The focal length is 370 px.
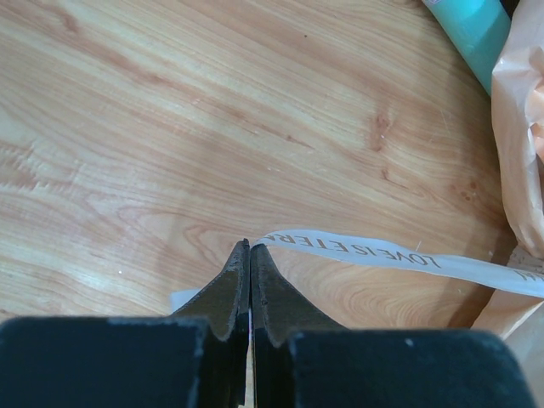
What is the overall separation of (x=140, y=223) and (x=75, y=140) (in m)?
0.062

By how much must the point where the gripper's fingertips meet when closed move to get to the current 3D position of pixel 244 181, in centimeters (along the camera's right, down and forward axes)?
(-1.0, -3.4, 9.2)

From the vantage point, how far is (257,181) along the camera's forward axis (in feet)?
0.799

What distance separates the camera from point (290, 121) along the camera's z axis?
0.247 meters

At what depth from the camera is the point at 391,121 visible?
0.880 feet

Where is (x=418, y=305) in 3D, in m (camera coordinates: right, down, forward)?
(0.112, 0.078, 0.285)

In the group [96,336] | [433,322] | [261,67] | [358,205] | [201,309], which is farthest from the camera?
[433,322]

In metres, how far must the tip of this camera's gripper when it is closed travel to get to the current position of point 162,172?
0.105

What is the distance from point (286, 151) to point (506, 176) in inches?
5.58

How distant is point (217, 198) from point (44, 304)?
0.122m

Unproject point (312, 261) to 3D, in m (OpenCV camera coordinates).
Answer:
(0.028, 0.040, 0.258)

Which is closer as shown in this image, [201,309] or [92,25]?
[201,309]

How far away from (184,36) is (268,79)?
2.29 inches

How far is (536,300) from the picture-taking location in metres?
0.249

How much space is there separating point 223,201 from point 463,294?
205 millimetres

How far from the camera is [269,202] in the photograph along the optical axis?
9.73 inches

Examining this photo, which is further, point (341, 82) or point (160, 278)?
point (341, 82)

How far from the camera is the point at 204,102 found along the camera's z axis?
23.1 cm

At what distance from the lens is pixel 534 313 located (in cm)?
25.1

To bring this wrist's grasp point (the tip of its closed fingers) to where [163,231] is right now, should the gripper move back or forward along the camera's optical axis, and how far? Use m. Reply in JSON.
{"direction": "forward", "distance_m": 0.080}

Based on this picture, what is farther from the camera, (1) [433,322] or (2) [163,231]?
(1) [433,322]

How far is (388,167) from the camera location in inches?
10.62

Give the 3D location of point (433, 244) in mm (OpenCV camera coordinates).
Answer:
(123, 31, 285)

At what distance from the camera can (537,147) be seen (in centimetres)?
22.2

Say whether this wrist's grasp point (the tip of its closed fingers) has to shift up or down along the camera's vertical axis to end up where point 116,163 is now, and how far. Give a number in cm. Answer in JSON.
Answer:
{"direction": "up", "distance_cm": 4.3}

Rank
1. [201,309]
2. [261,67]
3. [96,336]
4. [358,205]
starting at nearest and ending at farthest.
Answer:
[96,336] → [201,309] → [261,67] → [358,205]

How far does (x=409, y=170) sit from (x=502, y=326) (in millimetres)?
124
